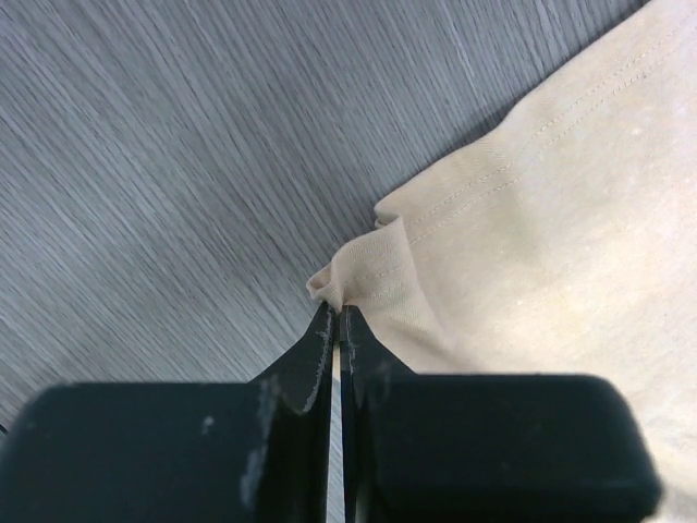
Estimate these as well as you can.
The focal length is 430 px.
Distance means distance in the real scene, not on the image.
From pixel (x=310, y=118) to pixel (x=121, y=46) it is 2.6 inches.
The segment joining pixel (x=354, y=247) and pixel (x=430, y=281) has a length of 1.5 inches.
In this image, the depth of pixel (x=310, y=118) is roughly 6.2 inches.
Pixel (x=298, y=24) has a depth from the camera of 5.8 inches.
In this image, the depth of pixel (x=354, y=247) is roughly 6.7 inches.
The depth at pixel (x=613, y=315) is 7.9 inches.
In the real scene, pixel (x=449, y=172) and pixel (x=613, y=315) are separated by 4.3 inches, point to point.
Of pixel (x=121, y=46) and pixel (x=430, y=281), the more remote from the camera is pixel (x=430, y=281).
